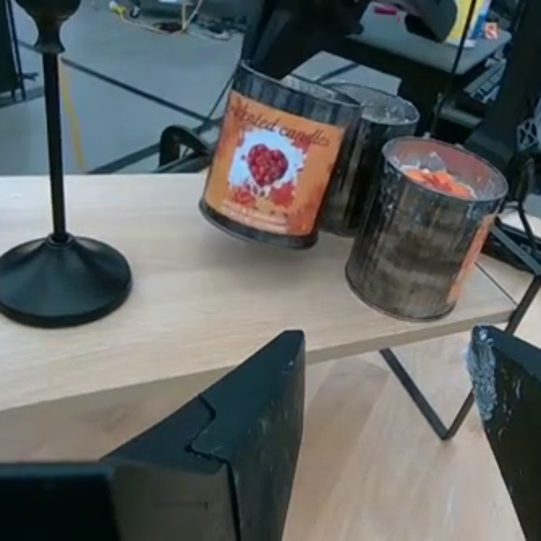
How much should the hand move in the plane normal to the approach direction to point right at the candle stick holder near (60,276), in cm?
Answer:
It's 14.9 cm left and 4.4 cm down in the gripper's frame.
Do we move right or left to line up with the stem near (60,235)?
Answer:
I'd say left.
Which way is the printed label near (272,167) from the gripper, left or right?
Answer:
It's left for the printed label near (272,167).
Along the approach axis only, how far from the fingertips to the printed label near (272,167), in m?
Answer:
Looks like 0.197 m.
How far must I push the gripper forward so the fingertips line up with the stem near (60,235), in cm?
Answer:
15.2 cm more.
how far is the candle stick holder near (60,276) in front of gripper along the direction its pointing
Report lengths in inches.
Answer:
About 5.7 in along the axis.
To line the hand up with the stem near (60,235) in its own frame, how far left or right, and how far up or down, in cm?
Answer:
To line the gripper up with the stem near (60,235) in its own frame, it should move 14.9 cm left and 2.5 cm down.
